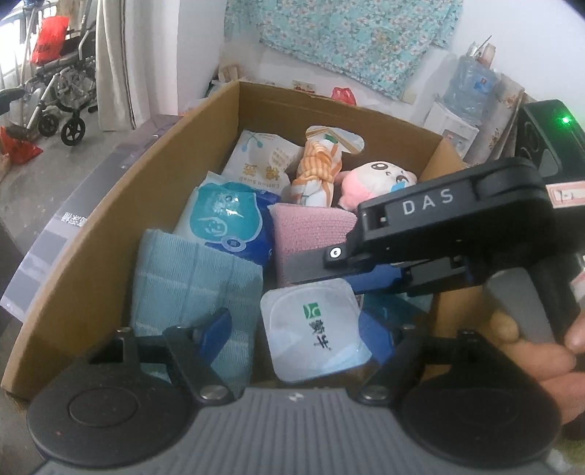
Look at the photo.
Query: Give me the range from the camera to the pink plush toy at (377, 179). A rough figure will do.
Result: approximately 289 millimeters
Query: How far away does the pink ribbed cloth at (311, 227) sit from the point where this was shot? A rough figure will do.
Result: approximately 253 millimeters
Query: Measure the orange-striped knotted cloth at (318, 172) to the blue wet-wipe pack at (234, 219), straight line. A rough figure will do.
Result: approximately 134 millimeters
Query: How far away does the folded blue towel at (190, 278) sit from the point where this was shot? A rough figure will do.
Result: approximately 172 millimeters
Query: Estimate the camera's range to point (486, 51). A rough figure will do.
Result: approximately 983 millimeters
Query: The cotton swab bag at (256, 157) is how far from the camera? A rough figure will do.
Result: approximately 325 millimeters
